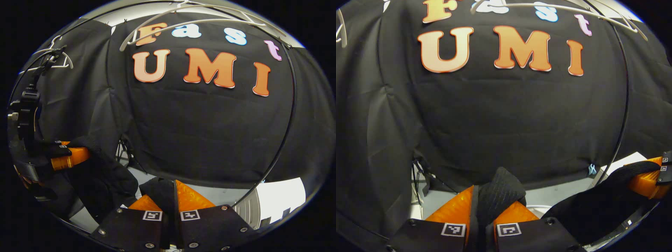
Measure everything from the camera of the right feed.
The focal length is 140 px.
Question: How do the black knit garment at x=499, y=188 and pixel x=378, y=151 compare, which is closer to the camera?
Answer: the black knit garment at x=499, y=188

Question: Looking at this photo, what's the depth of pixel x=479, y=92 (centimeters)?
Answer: about 72.1 cm

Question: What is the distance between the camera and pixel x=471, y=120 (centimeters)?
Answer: about 77.3 cm

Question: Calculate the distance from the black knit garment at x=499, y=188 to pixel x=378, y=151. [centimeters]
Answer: about 79.4 cm

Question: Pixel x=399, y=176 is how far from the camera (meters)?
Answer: about 0.630 m

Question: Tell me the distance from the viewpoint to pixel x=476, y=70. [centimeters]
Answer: about 67.5 cm

